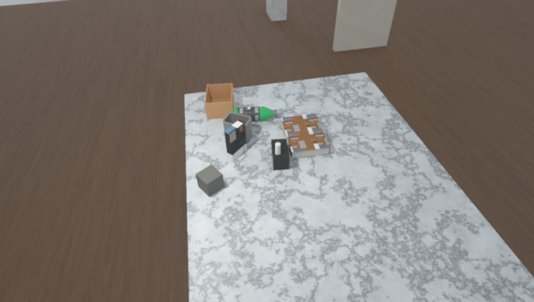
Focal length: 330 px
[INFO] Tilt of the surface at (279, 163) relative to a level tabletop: 90 degrees
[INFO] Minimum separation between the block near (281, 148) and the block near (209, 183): 7 in
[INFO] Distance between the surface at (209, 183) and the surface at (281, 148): 11 in
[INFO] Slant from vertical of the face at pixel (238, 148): 0 degrees
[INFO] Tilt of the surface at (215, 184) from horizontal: 90 degrees
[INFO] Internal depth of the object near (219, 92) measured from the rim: 3 in
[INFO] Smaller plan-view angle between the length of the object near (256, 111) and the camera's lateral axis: 2 degrees
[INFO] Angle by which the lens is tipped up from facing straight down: 47 degrees
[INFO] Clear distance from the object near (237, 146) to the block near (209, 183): 4 in
